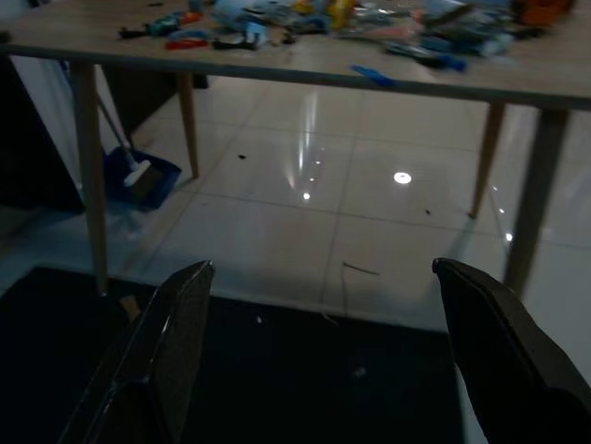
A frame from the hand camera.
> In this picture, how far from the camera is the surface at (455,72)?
The surface at (455,72) has a depth from the camera of 52.0 centimetres.
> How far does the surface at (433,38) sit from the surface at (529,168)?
Straight-line distance, the surface at (529,168) to the surface at (433,38): 27.4 centimetres.
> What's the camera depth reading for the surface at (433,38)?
The depth of the surface at (433,38) is 59.0 centimetres.
